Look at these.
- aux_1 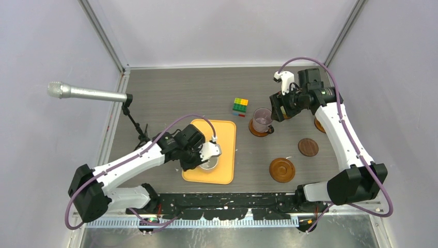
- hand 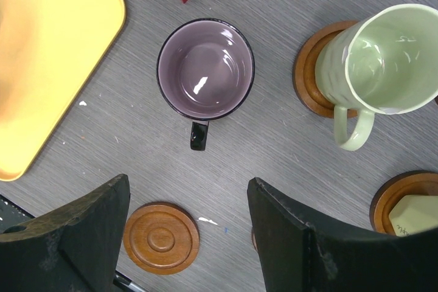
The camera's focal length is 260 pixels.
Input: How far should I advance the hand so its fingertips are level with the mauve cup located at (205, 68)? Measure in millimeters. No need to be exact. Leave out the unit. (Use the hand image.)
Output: 192
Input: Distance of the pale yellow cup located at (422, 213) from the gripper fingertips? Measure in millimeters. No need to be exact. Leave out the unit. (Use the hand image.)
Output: 285
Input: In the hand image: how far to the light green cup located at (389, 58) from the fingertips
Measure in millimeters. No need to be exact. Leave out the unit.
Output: 277
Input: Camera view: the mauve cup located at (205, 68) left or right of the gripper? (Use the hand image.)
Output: right
